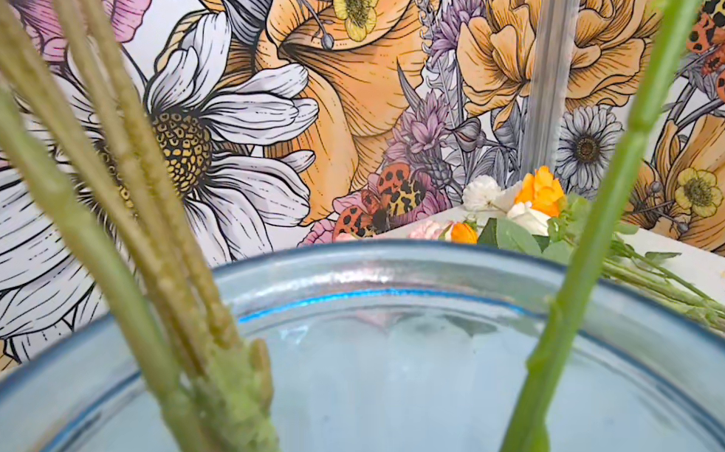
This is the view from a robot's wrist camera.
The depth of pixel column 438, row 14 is 61 centimetres.
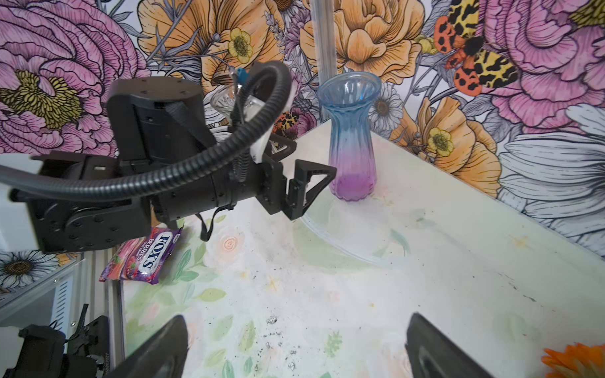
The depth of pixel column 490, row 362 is 29 centimetres.
